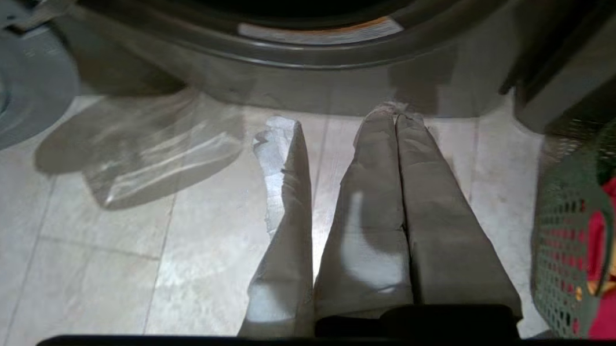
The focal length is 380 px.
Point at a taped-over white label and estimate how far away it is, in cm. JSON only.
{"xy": [383, 26], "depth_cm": 51.4}
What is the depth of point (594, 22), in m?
0.436
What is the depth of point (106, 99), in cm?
97.1
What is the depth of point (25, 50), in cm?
44.2
